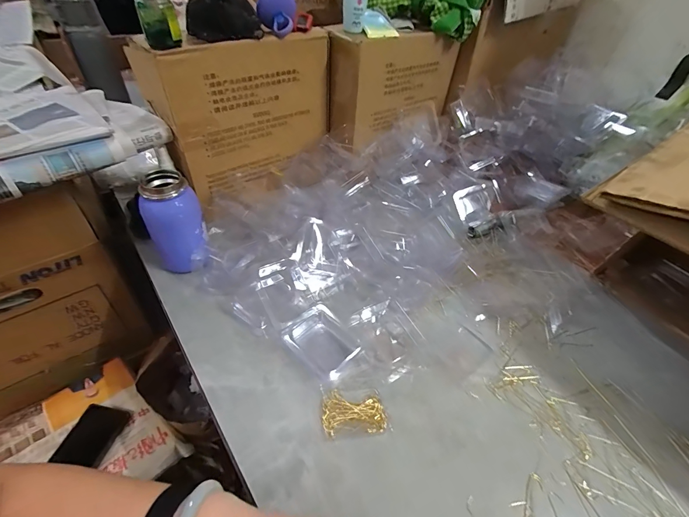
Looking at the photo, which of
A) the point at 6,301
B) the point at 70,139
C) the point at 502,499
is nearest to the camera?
the point at 502,499

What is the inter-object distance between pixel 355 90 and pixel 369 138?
0.348 feet

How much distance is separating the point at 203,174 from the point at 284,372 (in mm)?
354

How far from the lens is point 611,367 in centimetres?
44.5

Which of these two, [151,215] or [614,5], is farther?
[614,5]

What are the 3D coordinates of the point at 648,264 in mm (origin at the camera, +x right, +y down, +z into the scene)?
(505, 9, 552)

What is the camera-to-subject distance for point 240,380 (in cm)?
40.0

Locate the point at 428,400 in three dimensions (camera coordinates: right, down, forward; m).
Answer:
(0.099, 0.166, 0.391)

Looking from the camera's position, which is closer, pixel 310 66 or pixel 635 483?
pixel 635 483

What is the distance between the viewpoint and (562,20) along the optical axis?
2.450 ft

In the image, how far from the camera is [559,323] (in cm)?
49.2

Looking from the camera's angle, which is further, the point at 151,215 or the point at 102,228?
the point at 102,228

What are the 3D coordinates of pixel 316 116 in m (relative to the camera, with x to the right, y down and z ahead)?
(-0.053, -0.268, 0.628)

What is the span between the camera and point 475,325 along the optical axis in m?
0.479

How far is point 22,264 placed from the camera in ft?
1.707

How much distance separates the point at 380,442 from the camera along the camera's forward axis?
351 mm

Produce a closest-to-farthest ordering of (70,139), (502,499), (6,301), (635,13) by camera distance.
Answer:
(502,499) < (70,139) < (6,301) < (635,13)

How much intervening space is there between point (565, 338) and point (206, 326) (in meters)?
0.502

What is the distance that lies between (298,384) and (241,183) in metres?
0.376

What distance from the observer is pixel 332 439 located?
0.353 metres

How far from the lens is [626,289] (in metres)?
0.572

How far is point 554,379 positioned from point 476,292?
0.493 feet

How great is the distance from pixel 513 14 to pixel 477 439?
72.8 cm
